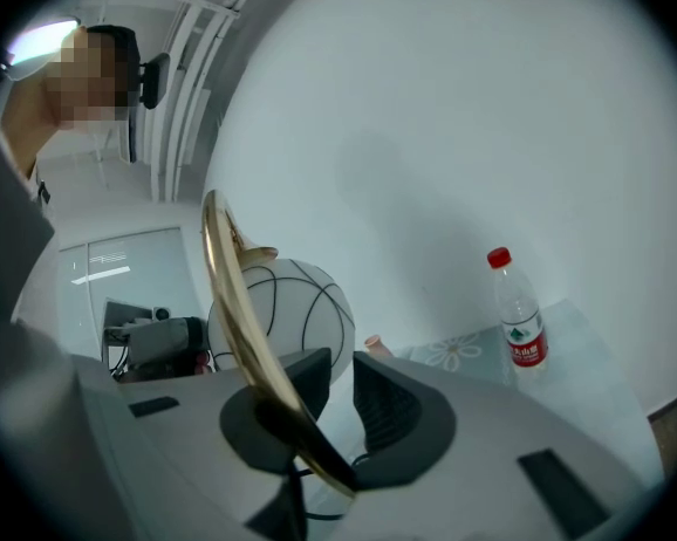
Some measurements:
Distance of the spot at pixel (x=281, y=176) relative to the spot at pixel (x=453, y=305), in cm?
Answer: 80.9 centimeters
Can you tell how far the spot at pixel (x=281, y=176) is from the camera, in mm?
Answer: 709 millimeters
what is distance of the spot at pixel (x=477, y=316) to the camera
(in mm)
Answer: 375 millimeters
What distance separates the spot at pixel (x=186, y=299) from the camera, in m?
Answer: 1.515 meters
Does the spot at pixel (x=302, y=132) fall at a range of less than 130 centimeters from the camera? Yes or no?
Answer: yes
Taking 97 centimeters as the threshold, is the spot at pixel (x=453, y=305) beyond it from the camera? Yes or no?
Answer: no
